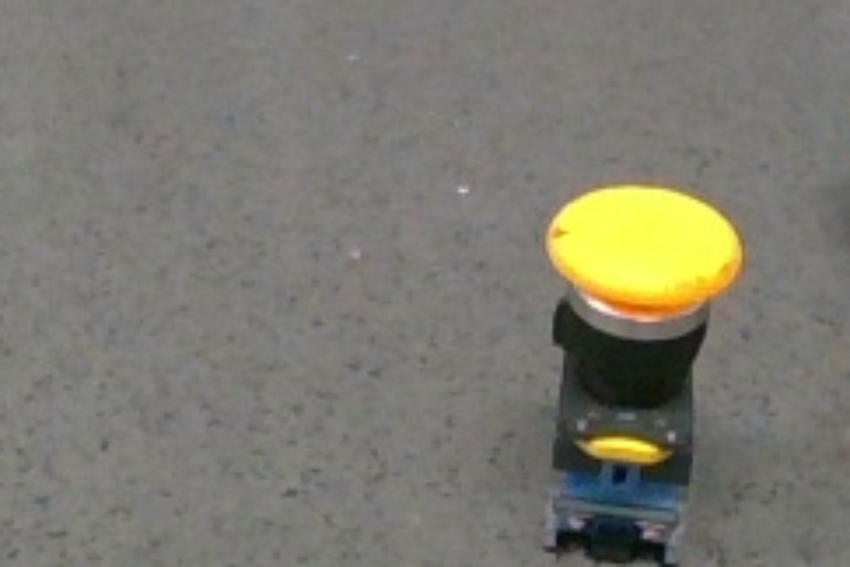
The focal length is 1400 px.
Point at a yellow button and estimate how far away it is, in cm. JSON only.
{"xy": [634, 246], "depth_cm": 27.7}
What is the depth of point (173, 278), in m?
0.400
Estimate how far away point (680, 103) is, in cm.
50.1
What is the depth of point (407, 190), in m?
0.443
